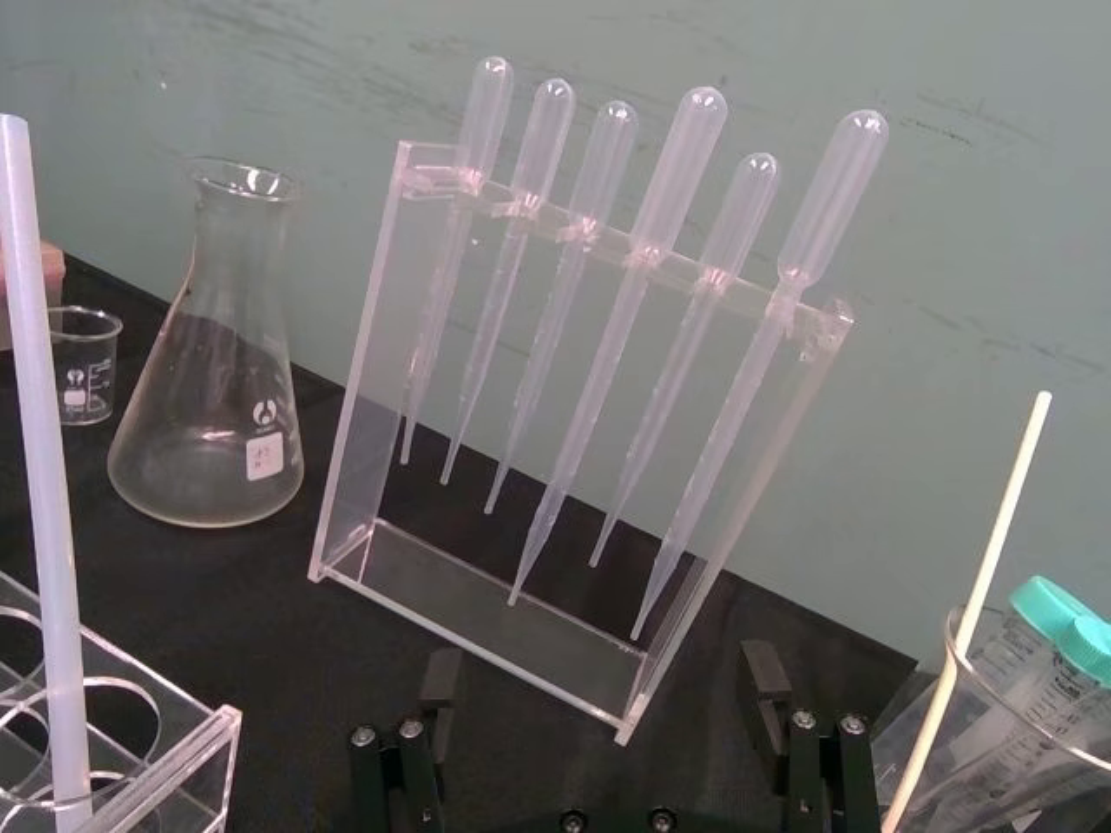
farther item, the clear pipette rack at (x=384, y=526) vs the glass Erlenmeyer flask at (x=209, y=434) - The clear pipette rack
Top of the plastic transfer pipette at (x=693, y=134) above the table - 23 cm
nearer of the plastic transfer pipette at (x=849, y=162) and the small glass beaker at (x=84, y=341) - The plastic transfer pipette
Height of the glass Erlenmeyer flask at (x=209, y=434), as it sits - 15 cm
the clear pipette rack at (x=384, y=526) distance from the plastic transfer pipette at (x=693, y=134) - 23 cm
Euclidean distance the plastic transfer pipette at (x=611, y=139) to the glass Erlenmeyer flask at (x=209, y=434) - 21 cm
